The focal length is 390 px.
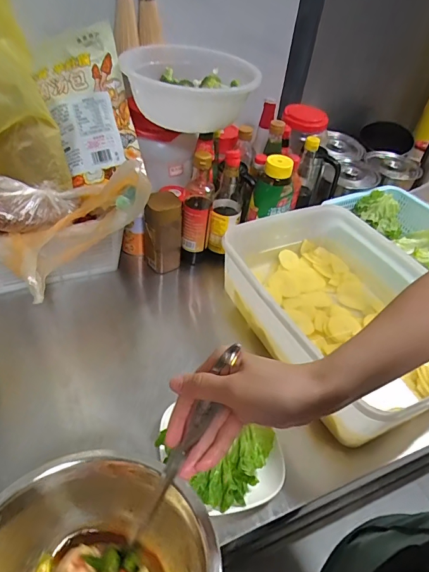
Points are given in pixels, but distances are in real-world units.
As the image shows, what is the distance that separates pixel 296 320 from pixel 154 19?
0.695 metres

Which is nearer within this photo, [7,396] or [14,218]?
[14,218]

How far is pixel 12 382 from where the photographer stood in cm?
89.5

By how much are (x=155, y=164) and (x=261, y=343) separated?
45.5cm

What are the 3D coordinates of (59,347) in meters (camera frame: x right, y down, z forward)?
(-0.354, 0.140, 0.894)

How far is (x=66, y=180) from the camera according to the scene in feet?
2.404

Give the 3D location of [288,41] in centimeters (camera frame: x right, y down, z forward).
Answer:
(21.4, -70.4, 113.1)

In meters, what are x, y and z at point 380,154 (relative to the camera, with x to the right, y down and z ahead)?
(0.669, -0.529, 1.581)

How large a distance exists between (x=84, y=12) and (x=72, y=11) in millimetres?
34

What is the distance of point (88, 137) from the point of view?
77.0 centimetres

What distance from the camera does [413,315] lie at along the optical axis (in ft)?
1.042

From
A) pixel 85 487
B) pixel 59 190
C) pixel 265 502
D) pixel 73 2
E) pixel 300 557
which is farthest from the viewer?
pixel 300 557

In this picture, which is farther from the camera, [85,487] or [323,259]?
[323,259]

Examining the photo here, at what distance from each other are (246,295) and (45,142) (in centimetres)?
44.5

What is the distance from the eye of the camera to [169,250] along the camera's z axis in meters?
0.859

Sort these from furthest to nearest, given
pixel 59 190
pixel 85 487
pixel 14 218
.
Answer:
1. pixel 59 190
2. pixel 14 218
3. pixel 85 487

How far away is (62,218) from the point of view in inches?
26.17

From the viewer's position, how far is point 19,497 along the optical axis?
13.96 inches

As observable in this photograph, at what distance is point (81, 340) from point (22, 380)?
0.539 ft

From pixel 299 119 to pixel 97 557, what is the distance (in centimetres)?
126.3

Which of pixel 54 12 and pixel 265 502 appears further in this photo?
pixel 54 12

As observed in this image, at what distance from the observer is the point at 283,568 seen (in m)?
1.189

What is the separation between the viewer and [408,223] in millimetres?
1192
